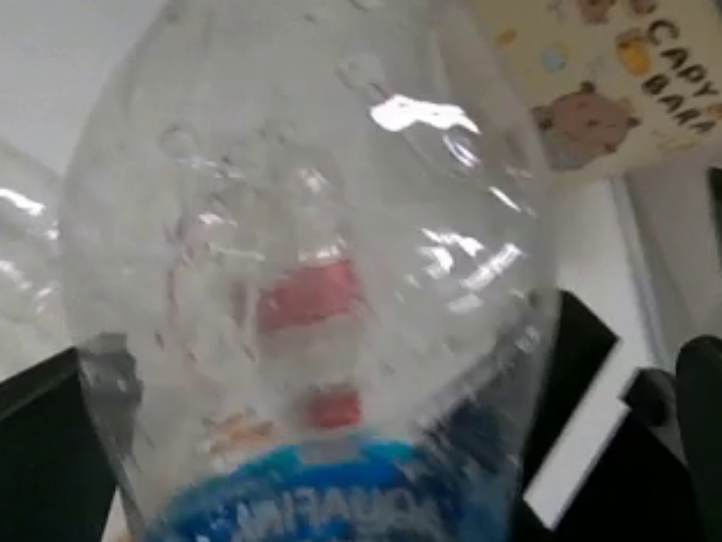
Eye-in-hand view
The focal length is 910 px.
Tell me which of the spot at pixel 504,395 and the spot at pixel 674,19 sits nearer to the lens. -> The spot at pixel 504,395
Tell me if the spot at pixel 261,404 is farther away than the spot at pixel 656,116. Reply YES or NO. -> NO
the depth at the spot at pixel 563,21? -> About 618 mm
Estimate how far from the lens the spot at pixel 49,211 is. -> About 461 mm
Depth of the spot at pixel 453,416 from the viewer? -> About 121 mm
What is the true 3D distance from the spot at pixel 656,116 to the spot at pixel 674,19? -> About 78 mm
